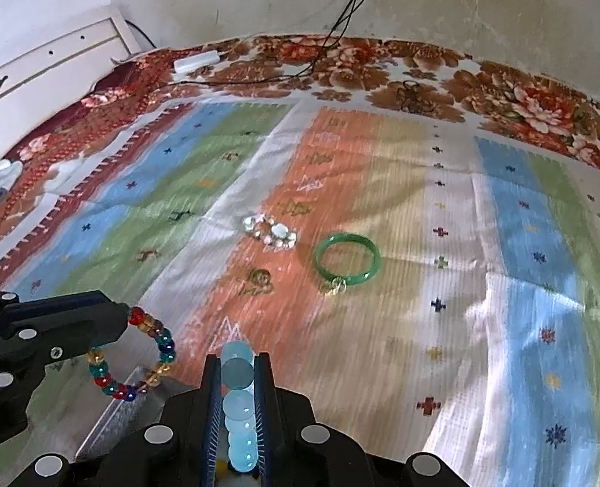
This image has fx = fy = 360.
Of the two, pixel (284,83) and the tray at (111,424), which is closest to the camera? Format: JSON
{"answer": "tray at (111,424)"}
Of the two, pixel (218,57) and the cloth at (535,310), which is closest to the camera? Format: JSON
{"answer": "cloth at (535,310)"}
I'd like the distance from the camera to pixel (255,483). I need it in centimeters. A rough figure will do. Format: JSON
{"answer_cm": 21}
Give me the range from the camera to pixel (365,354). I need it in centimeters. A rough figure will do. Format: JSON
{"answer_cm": 30}
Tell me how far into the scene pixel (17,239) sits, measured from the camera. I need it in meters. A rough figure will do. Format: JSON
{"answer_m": 0.43}
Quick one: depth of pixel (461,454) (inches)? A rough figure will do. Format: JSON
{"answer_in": 9}
